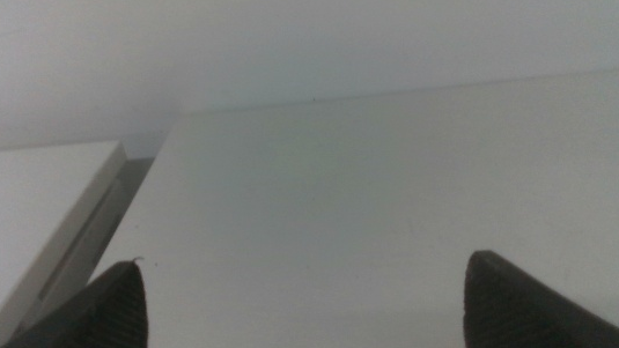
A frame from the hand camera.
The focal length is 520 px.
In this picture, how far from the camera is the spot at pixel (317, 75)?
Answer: 24.4 inches.
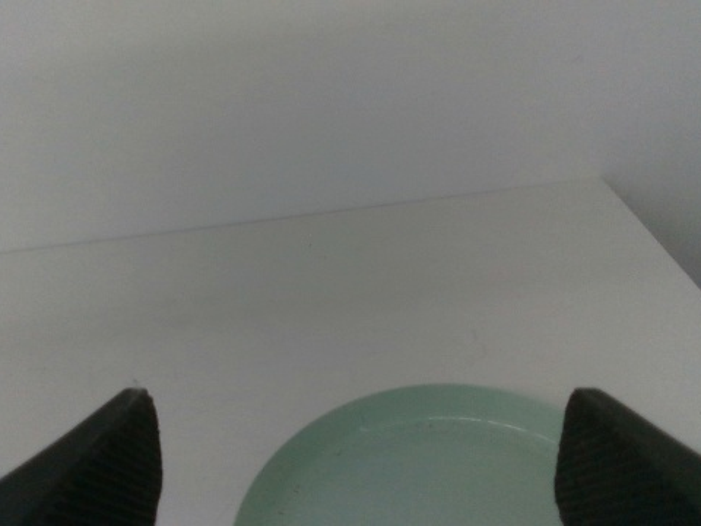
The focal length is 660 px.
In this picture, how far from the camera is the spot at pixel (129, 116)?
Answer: 23.3 inches.
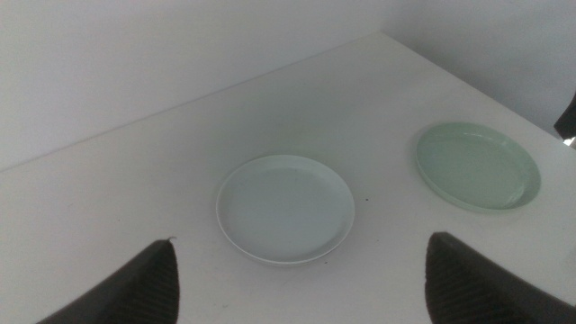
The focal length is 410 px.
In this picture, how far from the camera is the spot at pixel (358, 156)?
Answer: 25.4 inches.
